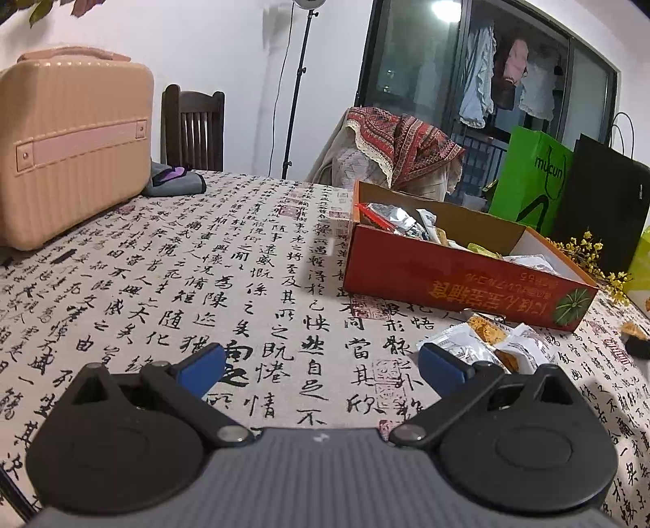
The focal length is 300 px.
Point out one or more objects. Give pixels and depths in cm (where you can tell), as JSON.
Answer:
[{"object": "black bag", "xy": [601, 203]}, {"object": "chair", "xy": [195, 126], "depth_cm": 88.3}, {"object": "calligraphy tablecloth", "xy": [203, 284], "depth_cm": 27.1}, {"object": "green bag", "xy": [532, 179], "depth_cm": 53.6}, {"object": "pink suitcase", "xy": [69, 138]}]

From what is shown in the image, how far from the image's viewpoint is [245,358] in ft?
0.67

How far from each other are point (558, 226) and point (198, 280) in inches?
31.42

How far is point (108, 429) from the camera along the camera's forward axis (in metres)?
0.05

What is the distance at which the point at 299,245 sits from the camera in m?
0.38

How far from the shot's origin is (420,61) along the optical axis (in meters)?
1.66

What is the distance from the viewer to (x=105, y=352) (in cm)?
17.2

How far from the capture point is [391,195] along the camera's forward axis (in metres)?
0.47

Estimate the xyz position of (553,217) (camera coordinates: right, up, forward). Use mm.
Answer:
(588, 135, 599)

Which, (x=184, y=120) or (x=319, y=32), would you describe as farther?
(x=319, y=32)

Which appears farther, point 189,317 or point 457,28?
point 457,28

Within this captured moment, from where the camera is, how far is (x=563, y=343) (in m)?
0.27

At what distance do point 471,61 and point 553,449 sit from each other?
117.14 inches

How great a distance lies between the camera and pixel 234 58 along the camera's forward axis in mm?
1076

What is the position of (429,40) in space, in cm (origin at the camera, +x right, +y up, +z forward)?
(74.2, 160.4, 157.0)

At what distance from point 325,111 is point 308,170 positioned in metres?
0.39

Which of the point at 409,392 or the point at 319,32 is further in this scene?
the point at 319,32

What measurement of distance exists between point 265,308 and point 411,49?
2.17 meters
